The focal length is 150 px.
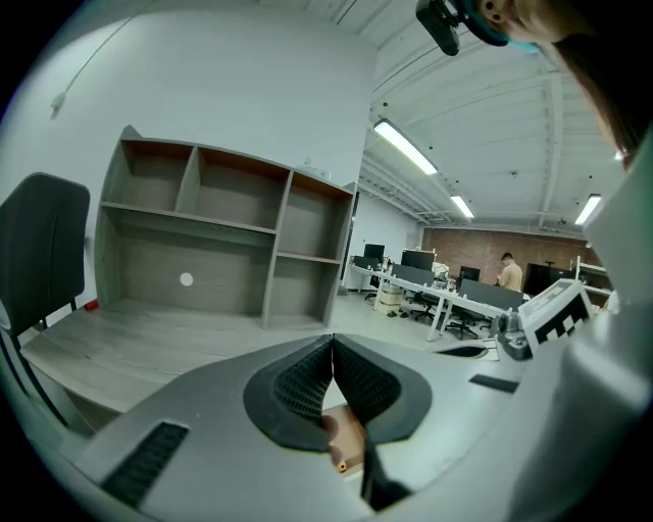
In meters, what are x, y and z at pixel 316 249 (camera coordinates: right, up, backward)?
(-0.054, 0.045, -0.673)

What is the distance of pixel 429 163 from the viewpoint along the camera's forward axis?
166.5 centimetres

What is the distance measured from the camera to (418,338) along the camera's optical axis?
1969mm

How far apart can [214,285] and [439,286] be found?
2926 mm

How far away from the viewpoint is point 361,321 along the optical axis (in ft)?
7.669

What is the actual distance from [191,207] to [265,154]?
335 mm

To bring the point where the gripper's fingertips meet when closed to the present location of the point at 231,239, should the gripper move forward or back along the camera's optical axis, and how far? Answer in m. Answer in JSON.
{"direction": "forward", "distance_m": 0.391}

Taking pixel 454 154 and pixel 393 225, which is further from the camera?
pixel 393 225

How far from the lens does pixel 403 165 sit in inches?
97.18

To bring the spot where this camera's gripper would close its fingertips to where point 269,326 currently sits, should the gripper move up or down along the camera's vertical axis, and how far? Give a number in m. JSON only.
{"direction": "down", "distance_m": 0.193}

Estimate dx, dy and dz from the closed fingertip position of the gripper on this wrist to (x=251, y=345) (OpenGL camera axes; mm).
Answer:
(-236, -199, -282)

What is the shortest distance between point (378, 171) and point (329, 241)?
2772 mm

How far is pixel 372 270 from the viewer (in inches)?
125.04

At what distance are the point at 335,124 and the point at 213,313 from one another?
3.258ft

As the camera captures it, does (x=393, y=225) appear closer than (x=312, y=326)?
No

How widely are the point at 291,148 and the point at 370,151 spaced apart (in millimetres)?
2396

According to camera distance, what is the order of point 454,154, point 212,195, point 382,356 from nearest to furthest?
point 382,356, point 212,195, point 454,154

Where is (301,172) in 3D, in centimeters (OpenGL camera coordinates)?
(-9.2, 28.9, -46.8)

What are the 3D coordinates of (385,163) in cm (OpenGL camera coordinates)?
(105.9, 182.1, -254.8)

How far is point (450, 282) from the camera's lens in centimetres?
213.4

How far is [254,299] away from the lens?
575 mm

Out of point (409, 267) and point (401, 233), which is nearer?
point (409, 267)

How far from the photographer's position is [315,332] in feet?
1.790

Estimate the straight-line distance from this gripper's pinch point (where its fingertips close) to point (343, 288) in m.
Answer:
3.582

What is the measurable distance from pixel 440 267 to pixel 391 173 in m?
2.191

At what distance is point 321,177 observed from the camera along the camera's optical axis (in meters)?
0.519

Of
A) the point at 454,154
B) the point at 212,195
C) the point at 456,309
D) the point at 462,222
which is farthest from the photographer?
the point at 462,222
